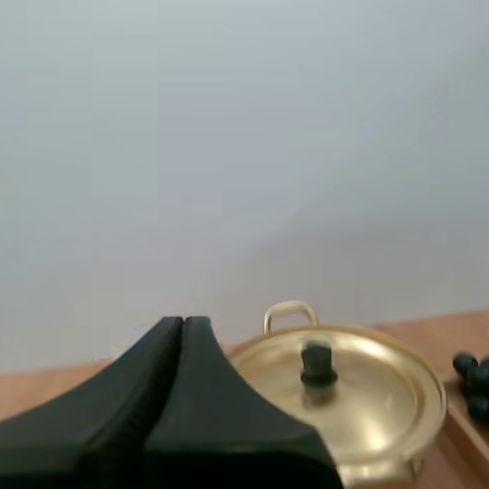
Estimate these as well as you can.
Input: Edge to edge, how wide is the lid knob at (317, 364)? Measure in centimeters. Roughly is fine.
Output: ~2 cm
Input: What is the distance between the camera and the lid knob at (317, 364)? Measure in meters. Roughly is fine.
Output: ~0.29 m
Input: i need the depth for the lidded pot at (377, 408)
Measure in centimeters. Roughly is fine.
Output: ~26 cm
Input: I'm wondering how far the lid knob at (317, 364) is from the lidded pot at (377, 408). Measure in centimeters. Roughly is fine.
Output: ~5 cm
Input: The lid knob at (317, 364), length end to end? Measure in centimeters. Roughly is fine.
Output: ~3 cm
